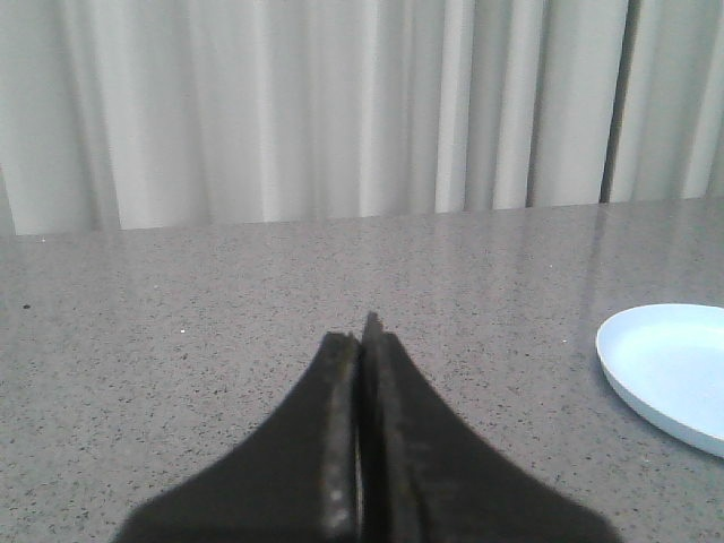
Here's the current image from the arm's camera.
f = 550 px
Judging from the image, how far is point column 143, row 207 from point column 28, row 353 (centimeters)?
29.6 centimeters
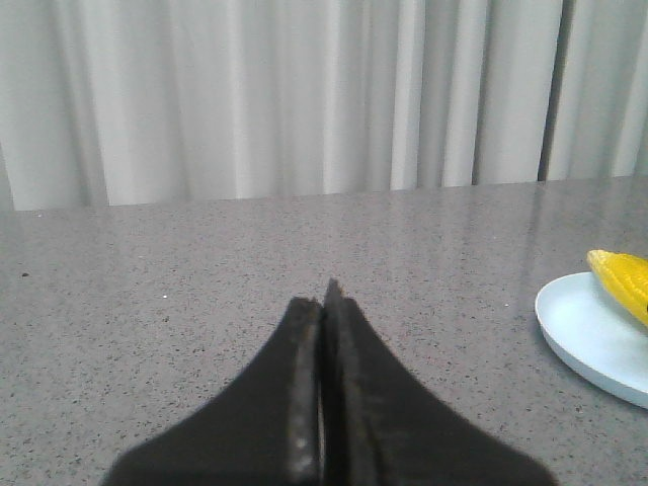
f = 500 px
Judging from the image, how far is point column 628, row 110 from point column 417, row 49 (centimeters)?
36.1 centimeters
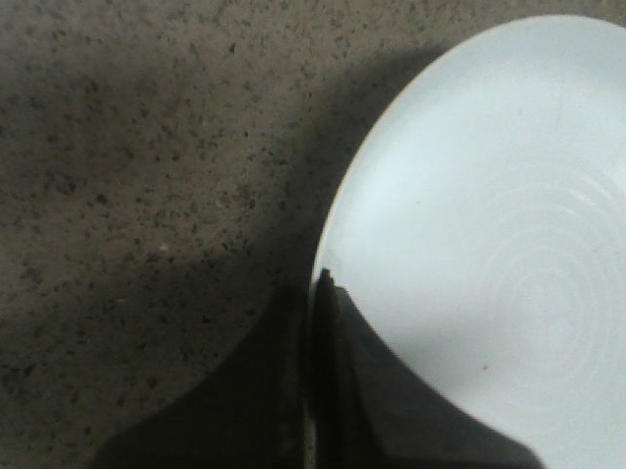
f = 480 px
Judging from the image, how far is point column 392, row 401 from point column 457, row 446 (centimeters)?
1.3 centimeters
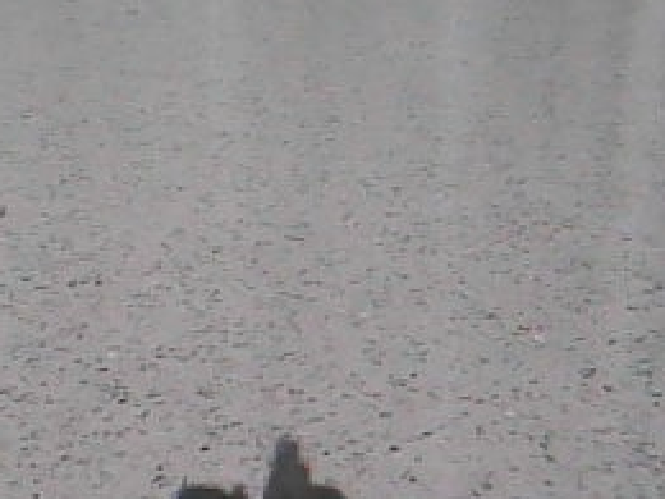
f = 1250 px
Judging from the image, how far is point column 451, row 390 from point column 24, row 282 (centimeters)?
12.6 centimeters
